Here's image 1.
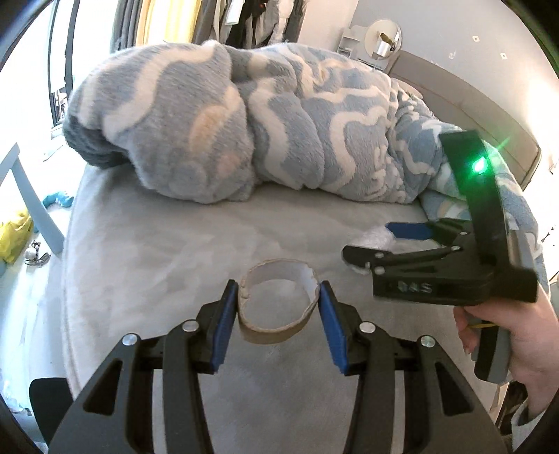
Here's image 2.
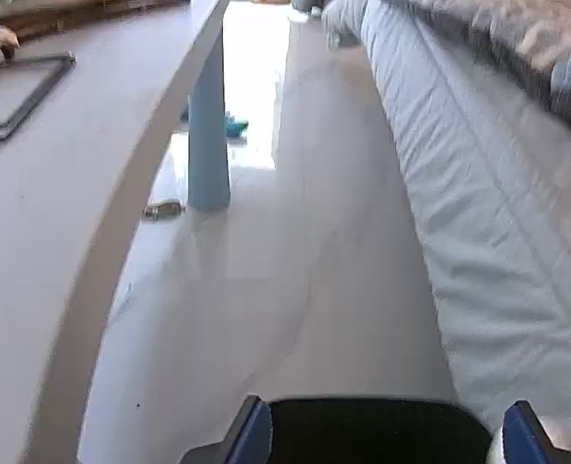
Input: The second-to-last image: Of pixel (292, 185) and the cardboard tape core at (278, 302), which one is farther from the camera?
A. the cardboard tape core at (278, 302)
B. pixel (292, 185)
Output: B
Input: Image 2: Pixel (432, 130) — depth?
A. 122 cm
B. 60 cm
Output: B
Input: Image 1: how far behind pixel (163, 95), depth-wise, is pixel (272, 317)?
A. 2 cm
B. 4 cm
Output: B
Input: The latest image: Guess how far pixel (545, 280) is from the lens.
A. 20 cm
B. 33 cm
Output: B
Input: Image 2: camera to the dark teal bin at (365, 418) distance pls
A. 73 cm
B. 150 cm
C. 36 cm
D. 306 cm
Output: C
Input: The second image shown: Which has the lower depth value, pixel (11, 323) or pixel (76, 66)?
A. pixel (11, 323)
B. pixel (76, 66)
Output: A
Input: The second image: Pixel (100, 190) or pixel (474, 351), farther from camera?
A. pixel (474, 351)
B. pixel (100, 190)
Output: A
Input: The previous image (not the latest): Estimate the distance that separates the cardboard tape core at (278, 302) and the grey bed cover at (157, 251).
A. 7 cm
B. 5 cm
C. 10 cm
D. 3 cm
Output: C
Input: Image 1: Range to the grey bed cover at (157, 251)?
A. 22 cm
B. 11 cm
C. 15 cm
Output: C
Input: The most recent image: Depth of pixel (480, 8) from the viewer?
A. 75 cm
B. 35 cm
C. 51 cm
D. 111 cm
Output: C
